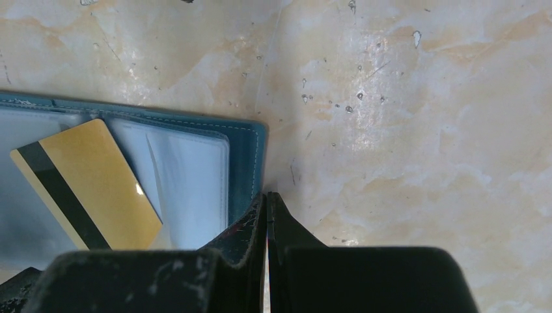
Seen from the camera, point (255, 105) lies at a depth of 0.132 meters.
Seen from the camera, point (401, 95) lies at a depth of 0.126 meters.
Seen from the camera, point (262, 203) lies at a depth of 0.125 meters.
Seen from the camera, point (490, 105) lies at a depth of 0.126 meters.
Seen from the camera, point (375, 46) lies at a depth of 0.119 meters.
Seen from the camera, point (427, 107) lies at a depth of 0.128 meters.
